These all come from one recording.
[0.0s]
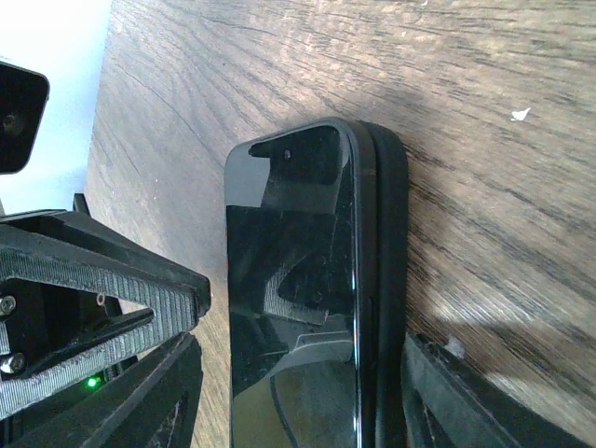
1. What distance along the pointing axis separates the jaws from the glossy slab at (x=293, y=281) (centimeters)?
about 2 cm
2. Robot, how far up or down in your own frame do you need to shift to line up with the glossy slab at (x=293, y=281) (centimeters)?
1 cm up
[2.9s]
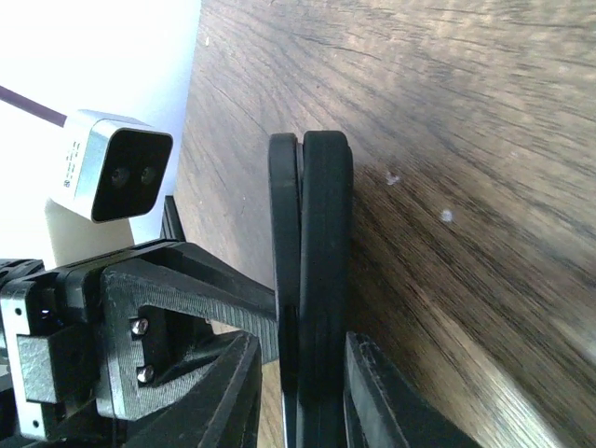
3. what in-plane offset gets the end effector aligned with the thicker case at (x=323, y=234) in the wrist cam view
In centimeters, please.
1 cm right, 3 cm up
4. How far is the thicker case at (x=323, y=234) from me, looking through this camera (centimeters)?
about 10 cm
